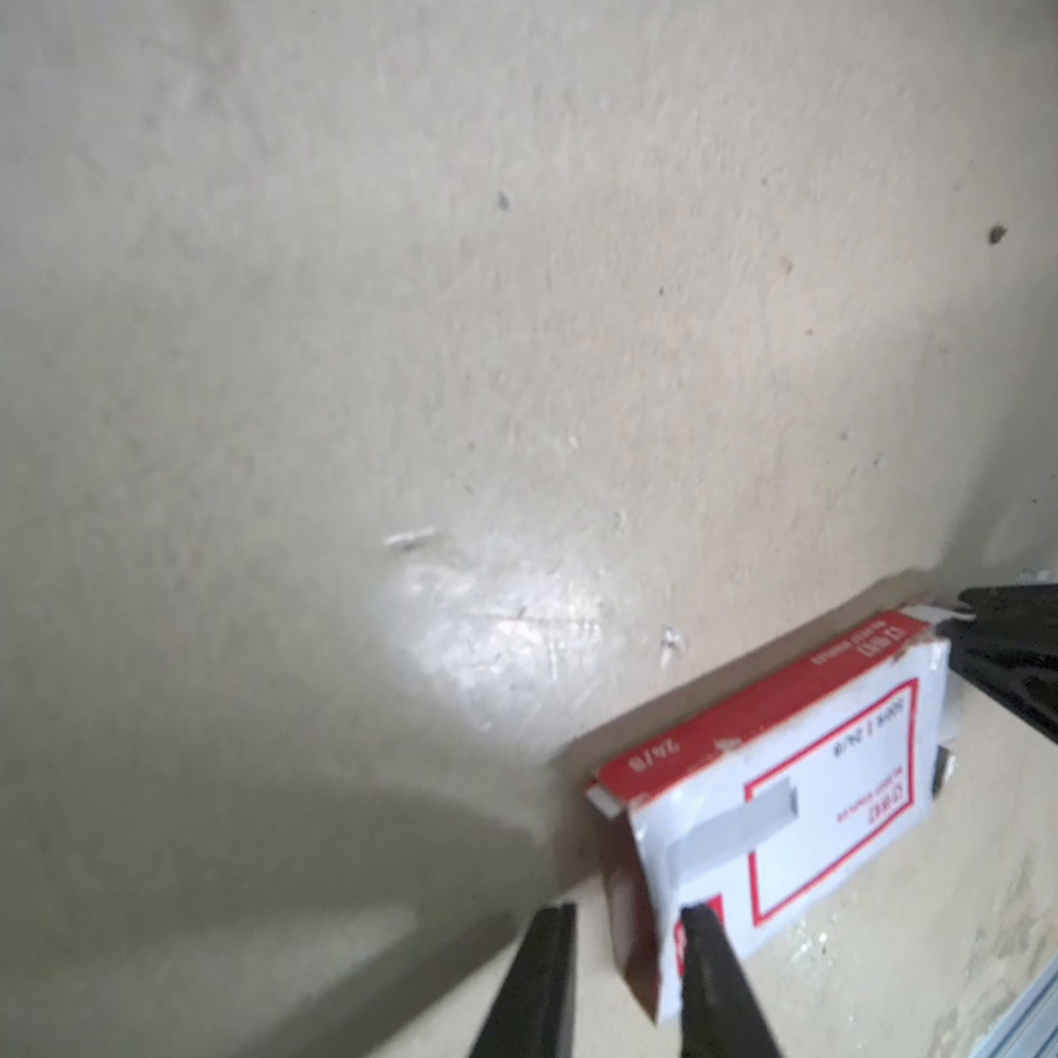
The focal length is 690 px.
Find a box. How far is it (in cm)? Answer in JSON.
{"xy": [749, 807], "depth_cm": 10.8}
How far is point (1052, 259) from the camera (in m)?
0.143
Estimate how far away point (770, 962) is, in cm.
13.9
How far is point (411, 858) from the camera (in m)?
0.088
